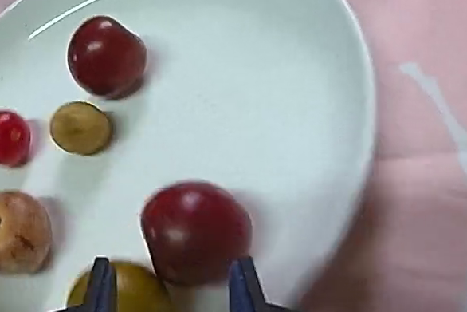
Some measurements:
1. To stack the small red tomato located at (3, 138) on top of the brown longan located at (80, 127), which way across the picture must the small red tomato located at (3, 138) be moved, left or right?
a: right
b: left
a
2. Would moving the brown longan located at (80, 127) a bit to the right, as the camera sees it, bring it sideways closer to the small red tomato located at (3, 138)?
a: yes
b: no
b
